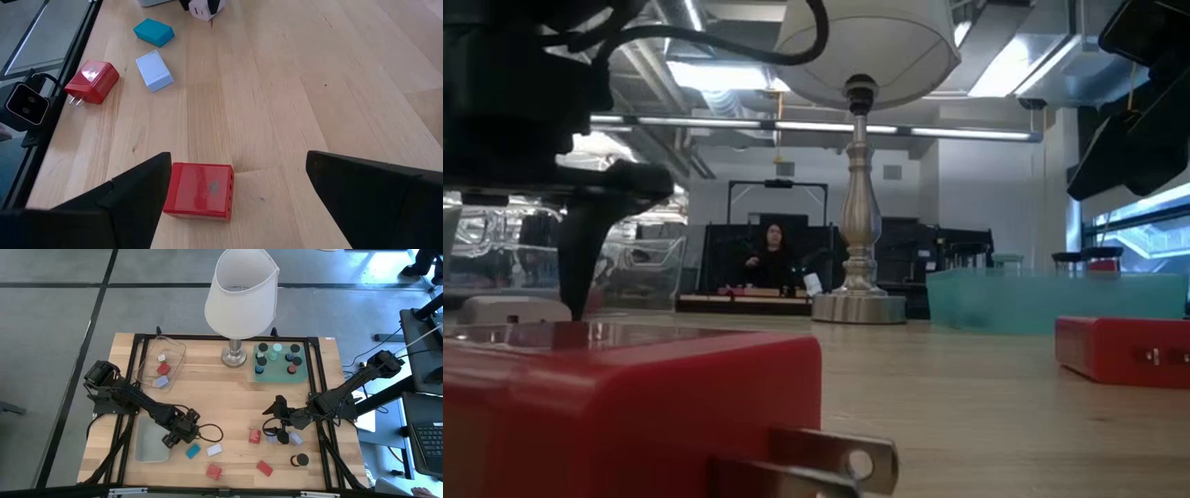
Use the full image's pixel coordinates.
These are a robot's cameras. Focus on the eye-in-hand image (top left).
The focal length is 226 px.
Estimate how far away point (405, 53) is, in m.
0.263
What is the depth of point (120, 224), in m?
0.063
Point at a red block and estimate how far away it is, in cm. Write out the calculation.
Position in the image: (201, 190)
Edge pixels: (196, 218), (201, 163)
Apparent span = √((201 − 196)² + (218 − 163)²) = 55 px
Physical span ≈ 4.6 cm
Distance = focal length × physical span ÷ apparent span = 226 × 4.6 ÷ 55 = 18.9 cm
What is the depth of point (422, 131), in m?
0.211
